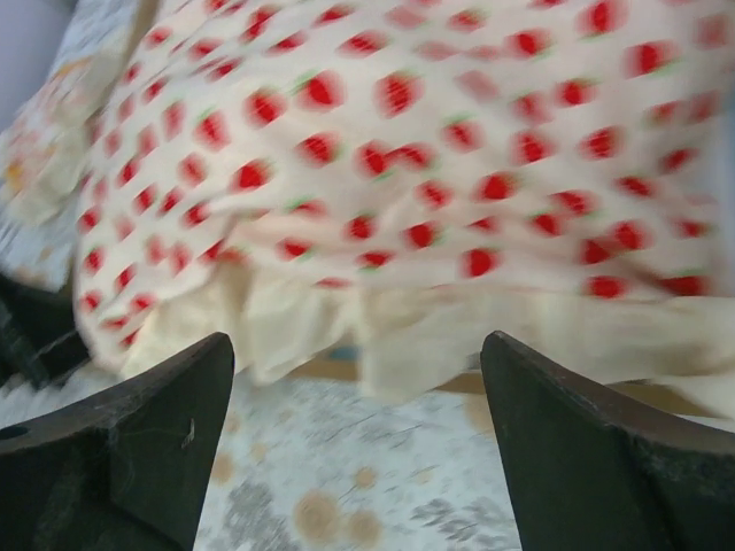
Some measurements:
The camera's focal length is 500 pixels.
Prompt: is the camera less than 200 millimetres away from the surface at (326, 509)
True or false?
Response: false

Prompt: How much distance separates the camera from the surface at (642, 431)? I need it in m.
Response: 0.073

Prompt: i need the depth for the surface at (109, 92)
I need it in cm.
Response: 57.8

